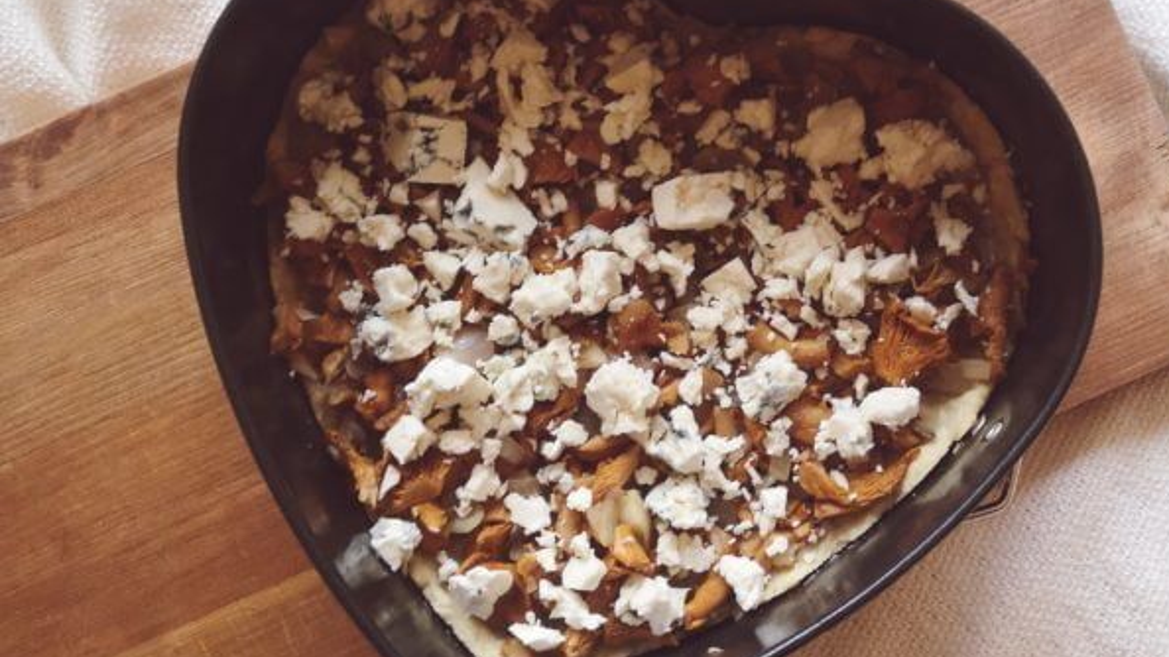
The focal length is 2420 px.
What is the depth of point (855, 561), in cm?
63.5
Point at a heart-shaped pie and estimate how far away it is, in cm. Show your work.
Pixel: (630, 298)
Edges: (270, 233), (1008, 357)
Apparent size = sqrt((1008 - 270)^2 + (357 - 233)^2) = 748 px
Real size: about 20.1 cm
Distance from the camera = focal length * real size / apparent size = 2420 * 20.1 / 748 = 65.0 cm
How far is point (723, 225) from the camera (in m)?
0.66
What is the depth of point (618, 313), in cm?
65.0
